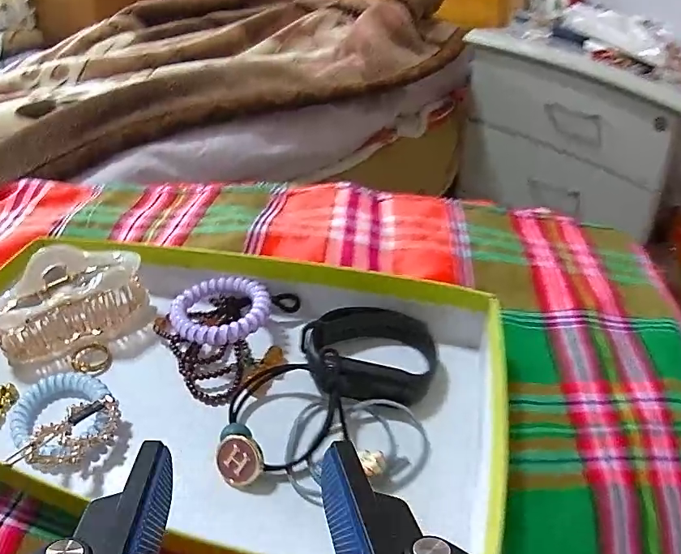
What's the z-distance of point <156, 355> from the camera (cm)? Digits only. 24.0
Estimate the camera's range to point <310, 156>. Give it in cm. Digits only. 68.0
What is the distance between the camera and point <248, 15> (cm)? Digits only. 120.2
